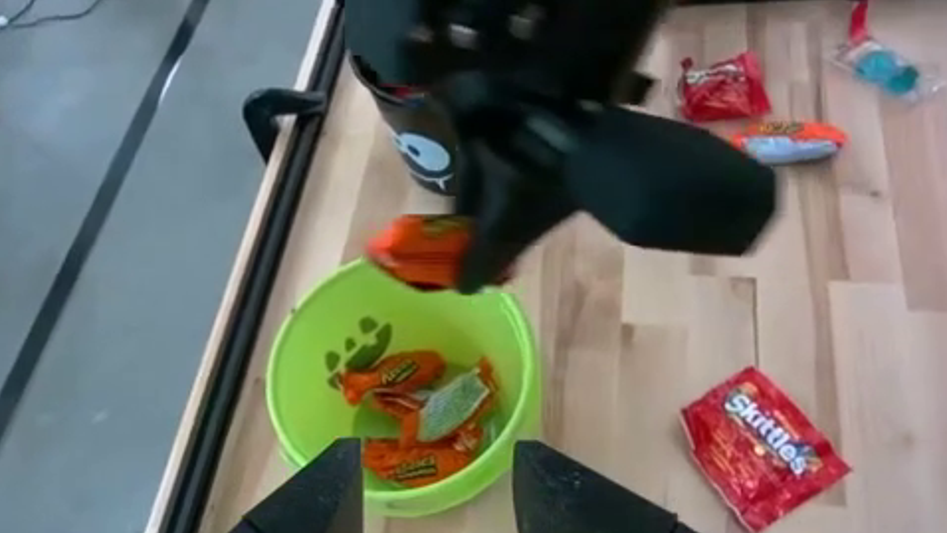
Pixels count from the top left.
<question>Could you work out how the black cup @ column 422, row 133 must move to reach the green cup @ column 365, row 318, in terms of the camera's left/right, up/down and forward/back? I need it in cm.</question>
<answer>4.0 centimetres to the left, 13.5 centimetres down, 4.4 centimetres back</answer>
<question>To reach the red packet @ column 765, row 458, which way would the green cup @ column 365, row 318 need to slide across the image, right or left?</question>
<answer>right</answer>
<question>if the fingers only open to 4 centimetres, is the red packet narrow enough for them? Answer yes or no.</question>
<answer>no</answer>
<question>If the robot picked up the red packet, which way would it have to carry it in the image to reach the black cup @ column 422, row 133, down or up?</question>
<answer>up</answer>
